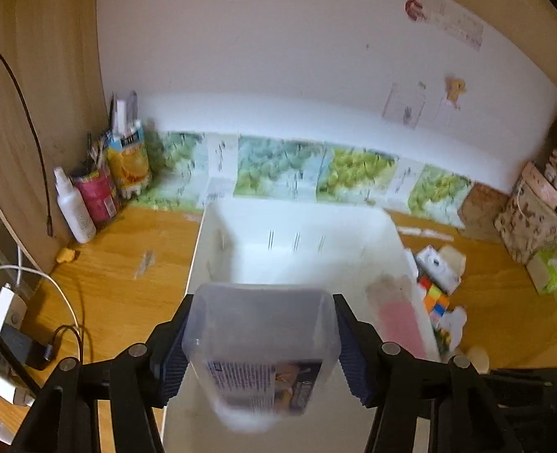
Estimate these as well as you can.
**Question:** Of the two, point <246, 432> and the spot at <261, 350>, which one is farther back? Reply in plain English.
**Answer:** Checking point <246, 432> against the spot at <261, 350>, the farther from the camera turns out to be point <246, 432>.

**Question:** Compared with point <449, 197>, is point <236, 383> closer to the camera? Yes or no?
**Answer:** yes

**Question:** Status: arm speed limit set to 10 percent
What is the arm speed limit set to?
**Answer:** 10 percent

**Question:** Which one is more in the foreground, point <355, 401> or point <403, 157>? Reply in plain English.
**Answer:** Between point <355, 401> and point <403, 157>, the lens is nearest to point <355, 401>.

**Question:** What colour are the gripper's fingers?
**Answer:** Black

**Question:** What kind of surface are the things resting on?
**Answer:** They are resting on a table with a wood-grain top.

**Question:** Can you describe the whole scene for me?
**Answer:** A large white bin sits on a wooden table against a pale wall, with a strip of green and white patterned panels behind it. Containers and a white bottle stand on the left, and various small items lie on the right. Black gripper parts and a pale rounded shape fill much of the foreground.

